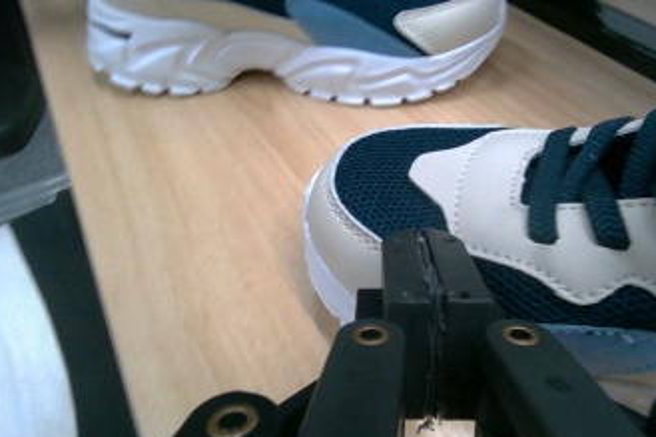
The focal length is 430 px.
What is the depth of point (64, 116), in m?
0.227
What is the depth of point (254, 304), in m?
0.155
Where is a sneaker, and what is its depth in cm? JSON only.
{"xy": [377, 52], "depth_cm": 20.8}
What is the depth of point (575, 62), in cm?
24.5
